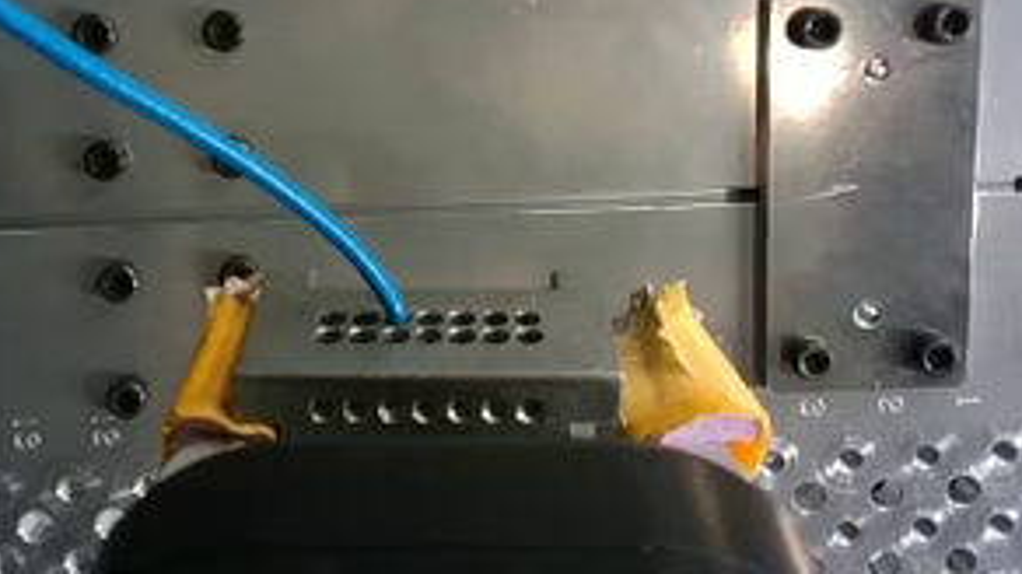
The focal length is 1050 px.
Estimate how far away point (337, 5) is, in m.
0.251
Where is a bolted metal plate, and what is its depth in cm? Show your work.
Location: (866, 110)
Edge pixels: (764, 185), (971, 185)
Size in the image = 971 - 764 = 207 px
Physical size ≈ 4.9 cm
Depth = focal length × physical size / size in the image = 1050 × 4.9 / 207 = 24.9 cm
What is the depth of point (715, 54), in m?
0.254
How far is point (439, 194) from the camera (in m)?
0.260
